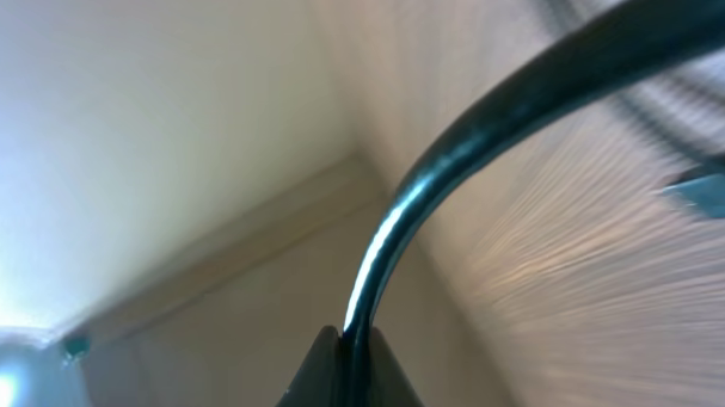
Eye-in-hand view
How much farther than point (692, 349) is point (179, 369) from the camera, in metres? No need to be exact. Tell me briefly.
Looks like 0.61 meters.
In terms of distance from the camera, does point (610, 143) exceed point (363, 36)? (yes/no)
No
Of the two, point (661, 324) and point (147, 106), which one is farther back? Answer in a sentence.
That would be point (147, 106).
Looking at this photo, what's the depth of point (659, 375), in metres? No need to be exact. Tell me briefly.
0.19 meters or so.
What's the distance between point (610, 143) and point (363, 36), in metres? No need to be exact. Answer in a sentence.
It's about 0.27 meters.
Tell me how far it is between point (147, 106) and point (692, 349). [metres] No need to be exact. Tell me briefly.
0.53 meters or so.
